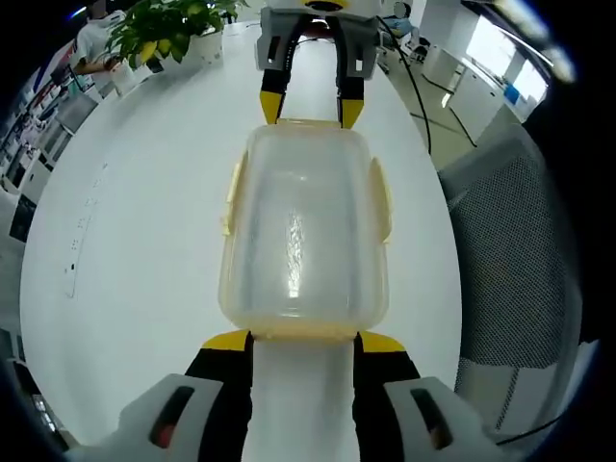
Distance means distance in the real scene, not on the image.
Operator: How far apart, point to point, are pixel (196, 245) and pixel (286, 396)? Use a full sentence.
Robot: Measured point to point, pixel (196, 245) and pixel (286, 396) are 18.0 cm apart.
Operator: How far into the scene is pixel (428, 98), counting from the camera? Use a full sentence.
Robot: In camera coordinates, pixel (428, 98) has a depth of 193.1 cm.
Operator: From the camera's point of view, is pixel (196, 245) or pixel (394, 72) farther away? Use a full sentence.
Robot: Ranking pixel (394, 72) and pixel (196, 245) by depth, the farther comes out as pixel (394, 72).
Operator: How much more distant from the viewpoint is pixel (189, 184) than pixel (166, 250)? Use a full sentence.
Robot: How much farther pixel (189, 184) is than pixel (166, 250) from the camera: 3.2 cm.
